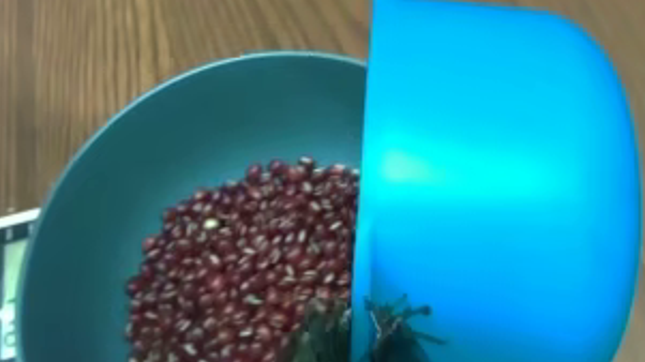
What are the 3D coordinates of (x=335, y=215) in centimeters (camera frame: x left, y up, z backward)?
(-0.6, -1.4, -29.4)

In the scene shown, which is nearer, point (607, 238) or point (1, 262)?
point (607, 238)

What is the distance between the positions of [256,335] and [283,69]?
3.96 inches

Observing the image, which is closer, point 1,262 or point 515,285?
point 515,285

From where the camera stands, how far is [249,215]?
29.8 centimetres

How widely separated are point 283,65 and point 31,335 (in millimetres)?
127

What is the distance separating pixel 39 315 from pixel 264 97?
0.113m

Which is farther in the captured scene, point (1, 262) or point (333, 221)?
point (1, 262)

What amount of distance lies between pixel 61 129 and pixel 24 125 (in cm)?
2.0

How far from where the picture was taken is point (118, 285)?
0.287 m

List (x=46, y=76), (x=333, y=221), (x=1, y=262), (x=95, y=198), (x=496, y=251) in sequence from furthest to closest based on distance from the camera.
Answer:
(x=46, y=76)
(x=1, y=262)
(x=333, y=221)
(x=95, y=198)
(x=496, y=251)

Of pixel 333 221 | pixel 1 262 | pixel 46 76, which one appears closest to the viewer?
pixel 333 221

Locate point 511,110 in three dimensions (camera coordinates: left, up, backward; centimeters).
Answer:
(-2.7, 1.0, -9.9)

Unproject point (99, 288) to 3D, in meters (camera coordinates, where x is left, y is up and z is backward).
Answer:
(0.084, -0.040, -0.277)

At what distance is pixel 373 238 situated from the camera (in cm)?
9.4

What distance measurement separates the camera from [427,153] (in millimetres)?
95

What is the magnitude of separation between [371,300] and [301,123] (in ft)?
0.691

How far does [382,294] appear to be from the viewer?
9.5 centimetres

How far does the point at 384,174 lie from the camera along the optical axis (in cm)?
9.4

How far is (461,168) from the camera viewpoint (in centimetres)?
9.5

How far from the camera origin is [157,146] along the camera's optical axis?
0.282 meters

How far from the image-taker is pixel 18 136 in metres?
0.375

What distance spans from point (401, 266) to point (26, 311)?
0.579 feet
